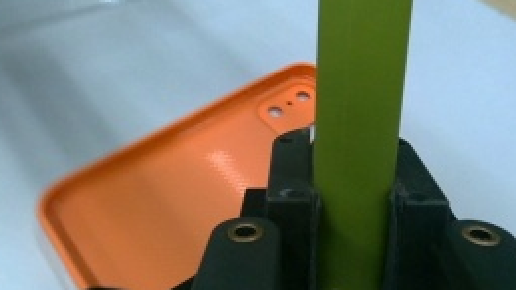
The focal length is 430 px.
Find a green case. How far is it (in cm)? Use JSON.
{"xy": [362, 94], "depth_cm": 7.1}
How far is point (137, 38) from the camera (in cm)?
25.8
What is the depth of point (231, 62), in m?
0.256
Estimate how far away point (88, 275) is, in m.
0.157
